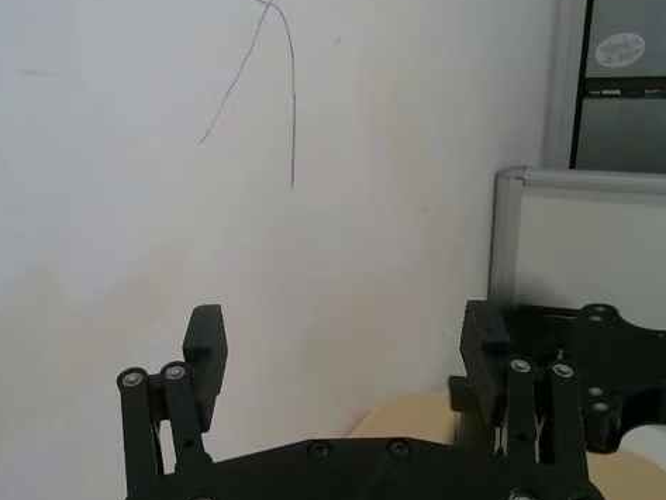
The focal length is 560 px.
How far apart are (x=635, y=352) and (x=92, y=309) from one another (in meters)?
0.246

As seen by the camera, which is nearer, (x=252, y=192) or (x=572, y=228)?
(x=252, y=192)

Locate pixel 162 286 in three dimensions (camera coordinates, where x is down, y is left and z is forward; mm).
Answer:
(18, 82, 266)

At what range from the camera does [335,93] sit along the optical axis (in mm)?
361

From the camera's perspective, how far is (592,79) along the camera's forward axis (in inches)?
43.09

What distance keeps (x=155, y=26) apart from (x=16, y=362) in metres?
0.146

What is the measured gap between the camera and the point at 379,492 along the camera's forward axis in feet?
0.372

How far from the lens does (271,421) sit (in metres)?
0.371

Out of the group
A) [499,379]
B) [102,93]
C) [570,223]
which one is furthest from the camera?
[570,223]

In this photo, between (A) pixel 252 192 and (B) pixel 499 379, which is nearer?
(B) pixel 499 379

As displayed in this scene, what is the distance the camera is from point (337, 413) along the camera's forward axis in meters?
0.458

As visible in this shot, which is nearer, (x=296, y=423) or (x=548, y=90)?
(x=296, y=423)

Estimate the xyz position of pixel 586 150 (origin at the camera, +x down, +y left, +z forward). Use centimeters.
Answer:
(-20.2, -51.4, 113.3)

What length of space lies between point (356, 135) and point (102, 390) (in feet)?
0.790

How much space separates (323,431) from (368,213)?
7.03 inches

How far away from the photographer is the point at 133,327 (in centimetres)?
25.5

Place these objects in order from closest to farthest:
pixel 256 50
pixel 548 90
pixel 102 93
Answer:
pixel 102 93
pixel 256 50
pixel 548 90

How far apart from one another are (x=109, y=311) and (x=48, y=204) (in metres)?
0.058

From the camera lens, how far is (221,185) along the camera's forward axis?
0.284m

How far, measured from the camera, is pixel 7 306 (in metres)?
0.203

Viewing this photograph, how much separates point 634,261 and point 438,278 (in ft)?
0.947

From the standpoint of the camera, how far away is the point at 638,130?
3.554ft

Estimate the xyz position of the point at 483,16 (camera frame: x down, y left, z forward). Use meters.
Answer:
(-0.248, -0.160, 0.597)
